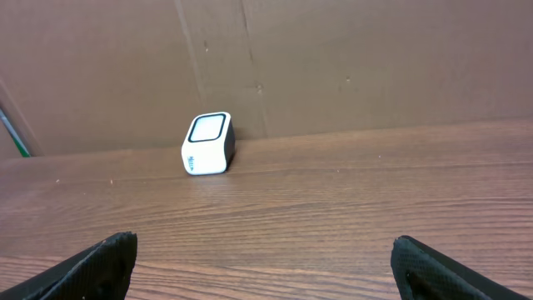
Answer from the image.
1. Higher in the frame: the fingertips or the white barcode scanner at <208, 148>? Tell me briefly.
In the frame, the white barcode scanner at <208, 148> appears higher than the fingertips.
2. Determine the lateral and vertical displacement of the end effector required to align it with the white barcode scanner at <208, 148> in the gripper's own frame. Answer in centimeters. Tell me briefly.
Move 10.9 centimetres left and 14.4 centimetres down.
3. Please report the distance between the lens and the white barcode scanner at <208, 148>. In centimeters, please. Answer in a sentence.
The camera depth at the white barcode scanner at <208, 148> is 51.7 centimetres.
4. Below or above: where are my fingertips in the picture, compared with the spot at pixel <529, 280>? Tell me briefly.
The fingertips appear above the spot at pixel <529, 280> in the picture.
